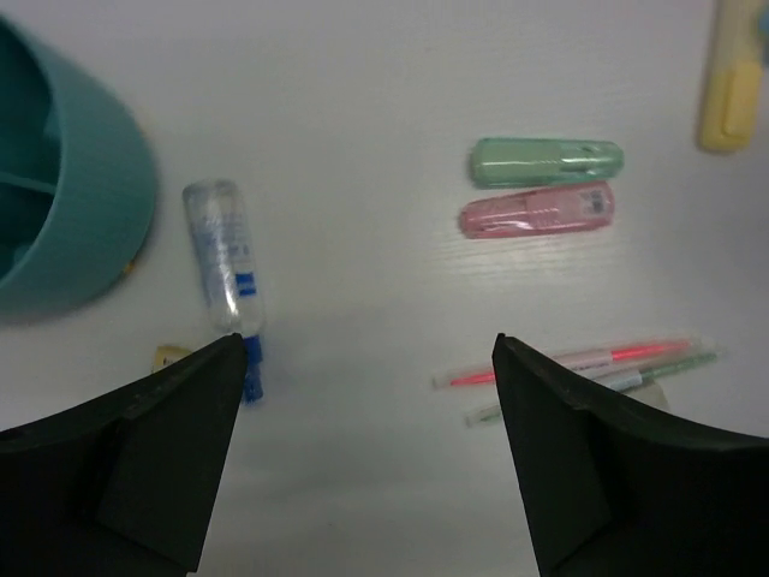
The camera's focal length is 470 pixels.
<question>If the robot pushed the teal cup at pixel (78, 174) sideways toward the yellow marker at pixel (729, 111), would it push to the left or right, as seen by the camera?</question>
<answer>Right.</answer>
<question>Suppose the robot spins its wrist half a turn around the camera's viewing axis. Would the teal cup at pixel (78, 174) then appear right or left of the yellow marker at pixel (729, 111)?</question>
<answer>Right.</answer>
